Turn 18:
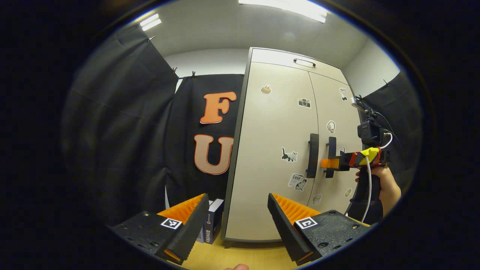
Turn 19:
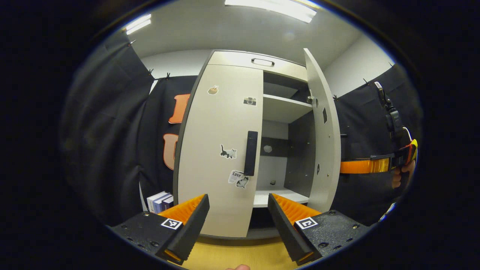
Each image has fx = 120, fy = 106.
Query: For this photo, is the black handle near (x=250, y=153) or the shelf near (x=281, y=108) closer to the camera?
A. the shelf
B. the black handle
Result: B
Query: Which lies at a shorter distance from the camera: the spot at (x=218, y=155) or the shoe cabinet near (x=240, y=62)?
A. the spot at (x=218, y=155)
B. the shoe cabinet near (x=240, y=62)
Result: A
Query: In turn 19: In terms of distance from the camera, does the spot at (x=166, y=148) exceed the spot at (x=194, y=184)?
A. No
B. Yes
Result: B
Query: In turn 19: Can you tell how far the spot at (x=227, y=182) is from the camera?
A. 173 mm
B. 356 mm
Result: B
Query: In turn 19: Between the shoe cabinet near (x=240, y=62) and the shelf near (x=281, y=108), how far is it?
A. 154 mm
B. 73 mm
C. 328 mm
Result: C
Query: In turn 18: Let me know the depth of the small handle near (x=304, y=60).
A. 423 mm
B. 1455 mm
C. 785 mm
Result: A
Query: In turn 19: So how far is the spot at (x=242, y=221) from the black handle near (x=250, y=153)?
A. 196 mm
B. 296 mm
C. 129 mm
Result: B
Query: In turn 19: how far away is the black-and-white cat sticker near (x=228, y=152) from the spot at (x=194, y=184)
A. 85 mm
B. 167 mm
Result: B
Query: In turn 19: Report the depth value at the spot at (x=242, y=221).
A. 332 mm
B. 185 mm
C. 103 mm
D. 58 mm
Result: A
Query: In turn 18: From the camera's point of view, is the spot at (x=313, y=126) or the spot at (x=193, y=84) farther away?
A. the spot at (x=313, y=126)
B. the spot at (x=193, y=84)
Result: B
